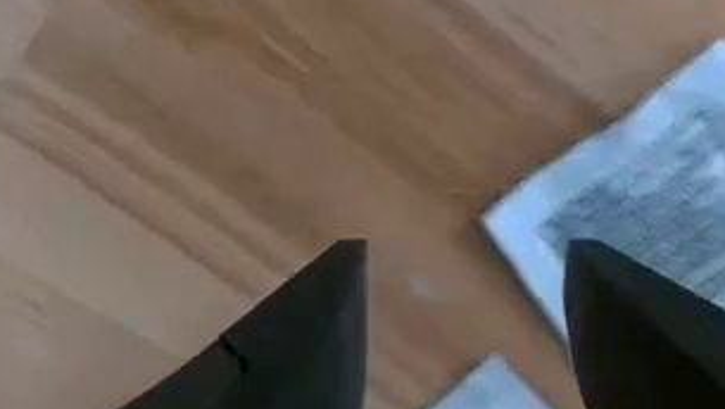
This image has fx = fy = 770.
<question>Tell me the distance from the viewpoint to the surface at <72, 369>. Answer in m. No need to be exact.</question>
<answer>0.13 metres.</answer>
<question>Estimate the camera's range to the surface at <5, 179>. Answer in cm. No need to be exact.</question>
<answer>12 centimetres.</answer>
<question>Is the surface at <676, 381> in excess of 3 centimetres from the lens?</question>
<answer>Yes.</answer>
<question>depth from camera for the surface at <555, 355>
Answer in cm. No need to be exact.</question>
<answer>14 centimetres.</answer>
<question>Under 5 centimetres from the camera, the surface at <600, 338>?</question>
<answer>No.</answer>
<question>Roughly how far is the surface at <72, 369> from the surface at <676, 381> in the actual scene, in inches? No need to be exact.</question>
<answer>4 inches.</answer>
